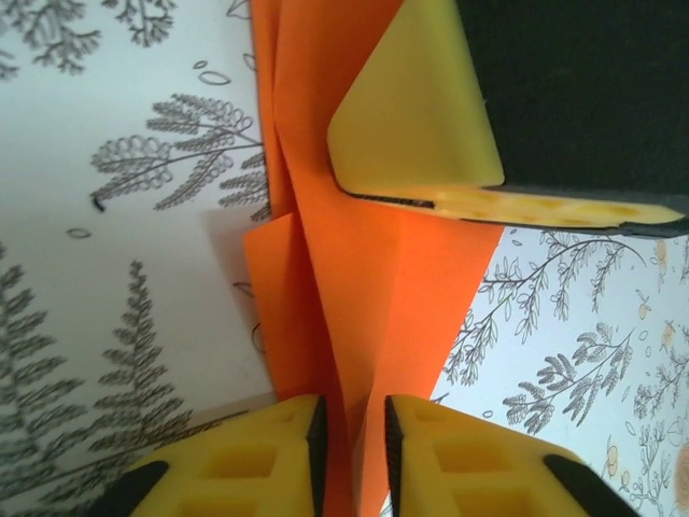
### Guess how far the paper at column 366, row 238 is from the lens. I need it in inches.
4.0 inches

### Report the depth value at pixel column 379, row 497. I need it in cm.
10.3 centimeters

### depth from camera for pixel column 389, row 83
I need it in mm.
73 millimeters

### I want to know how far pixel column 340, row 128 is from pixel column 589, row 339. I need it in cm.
15.3 centimeters

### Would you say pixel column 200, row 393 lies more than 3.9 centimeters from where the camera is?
yes

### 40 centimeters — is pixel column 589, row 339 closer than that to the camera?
yes

